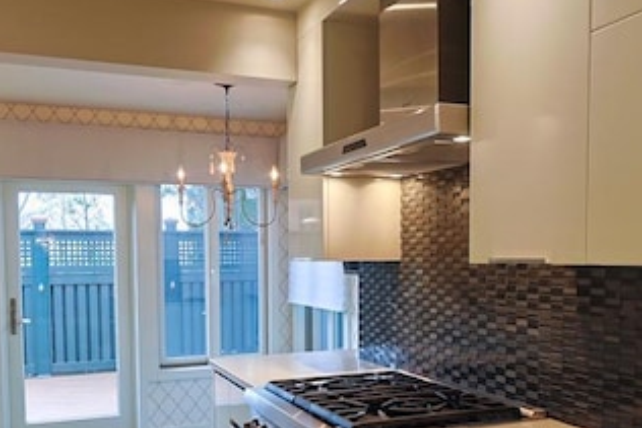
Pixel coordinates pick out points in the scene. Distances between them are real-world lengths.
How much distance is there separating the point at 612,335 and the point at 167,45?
204 centimetres

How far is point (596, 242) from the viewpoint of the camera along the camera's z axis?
1.32 metres

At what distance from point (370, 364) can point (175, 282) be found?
2299 millimetres

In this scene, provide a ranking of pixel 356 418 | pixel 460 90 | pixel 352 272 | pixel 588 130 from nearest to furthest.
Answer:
pixel 588 130 < pixel 356 418 < pixel 460 90 < pixel 352 272

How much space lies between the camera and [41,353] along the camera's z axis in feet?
14.4

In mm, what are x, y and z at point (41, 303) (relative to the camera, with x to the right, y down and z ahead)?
(-2074, 672, 4391)

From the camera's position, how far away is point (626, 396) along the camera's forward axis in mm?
1613

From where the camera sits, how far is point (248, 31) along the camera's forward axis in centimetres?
281

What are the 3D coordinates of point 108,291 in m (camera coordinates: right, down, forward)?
(-1.65, 0.61, 4.61)

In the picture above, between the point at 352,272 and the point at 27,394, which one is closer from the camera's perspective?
the point at 352,272

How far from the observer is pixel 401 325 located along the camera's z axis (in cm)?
268

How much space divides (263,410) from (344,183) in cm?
103

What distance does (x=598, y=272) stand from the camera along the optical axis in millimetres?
1735

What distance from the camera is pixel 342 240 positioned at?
8.58 feet

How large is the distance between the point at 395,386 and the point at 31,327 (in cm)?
322

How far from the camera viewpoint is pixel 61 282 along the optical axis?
14.6 feet

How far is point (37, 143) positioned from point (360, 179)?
2.60m

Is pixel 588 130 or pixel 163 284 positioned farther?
pixel 163 284

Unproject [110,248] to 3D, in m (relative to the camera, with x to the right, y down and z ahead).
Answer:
(-1.62, 0.28, 4.61)

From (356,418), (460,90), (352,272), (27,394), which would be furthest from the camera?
(27,394)

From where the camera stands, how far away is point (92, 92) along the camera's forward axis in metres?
3.96

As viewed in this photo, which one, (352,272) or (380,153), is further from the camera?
(352,272)

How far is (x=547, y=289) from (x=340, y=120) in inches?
46.4
